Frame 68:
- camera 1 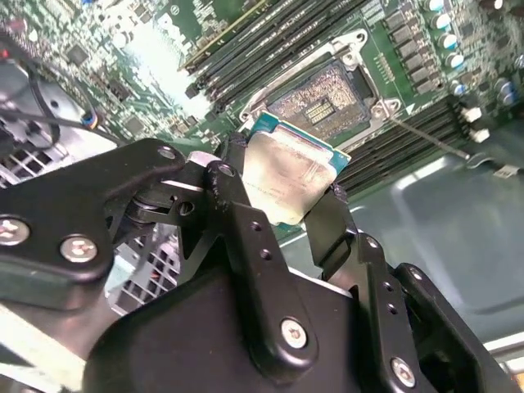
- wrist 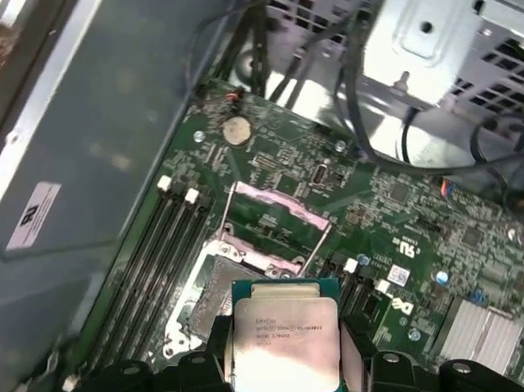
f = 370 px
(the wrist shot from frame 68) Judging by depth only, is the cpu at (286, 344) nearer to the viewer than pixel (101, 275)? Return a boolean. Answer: True
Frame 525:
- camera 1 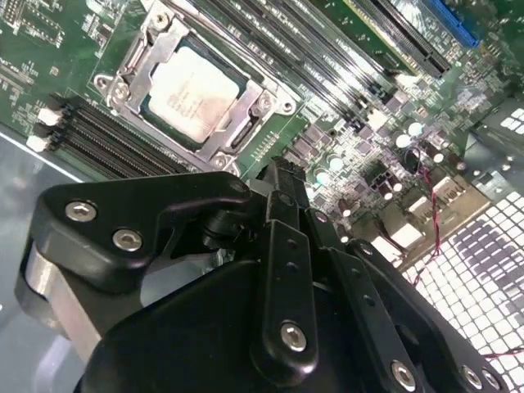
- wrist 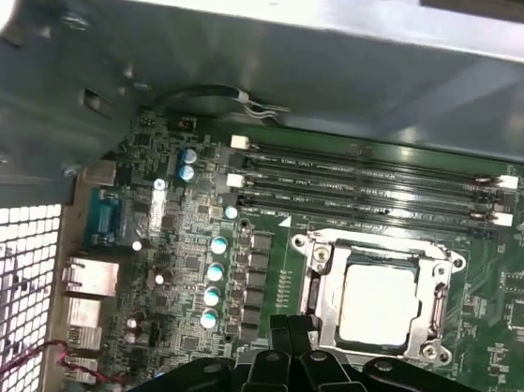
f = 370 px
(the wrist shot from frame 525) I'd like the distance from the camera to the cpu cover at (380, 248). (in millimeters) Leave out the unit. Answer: 211
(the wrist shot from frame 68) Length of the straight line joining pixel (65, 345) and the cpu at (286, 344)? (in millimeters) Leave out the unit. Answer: 182
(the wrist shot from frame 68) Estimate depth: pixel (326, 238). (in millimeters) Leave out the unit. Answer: 261
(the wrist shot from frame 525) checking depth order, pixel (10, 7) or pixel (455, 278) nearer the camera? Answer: pixel (10, 7)
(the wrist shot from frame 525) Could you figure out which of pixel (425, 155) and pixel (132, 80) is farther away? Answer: pixel (425, 155)
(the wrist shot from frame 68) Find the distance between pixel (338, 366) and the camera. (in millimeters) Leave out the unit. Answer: 154
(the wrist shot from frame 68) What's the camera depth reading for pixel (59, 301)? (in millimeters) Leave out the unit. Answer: 217
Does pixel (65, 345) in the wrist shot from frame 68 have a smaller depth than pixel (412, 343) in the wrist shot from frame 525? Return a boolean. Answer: False
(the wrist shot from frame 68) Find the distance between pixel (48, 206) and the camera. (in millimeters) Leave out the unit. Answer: 164
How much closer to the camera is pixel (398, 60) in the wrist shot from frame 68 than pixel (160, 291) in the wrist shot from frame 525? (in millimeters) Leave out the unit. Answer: 28
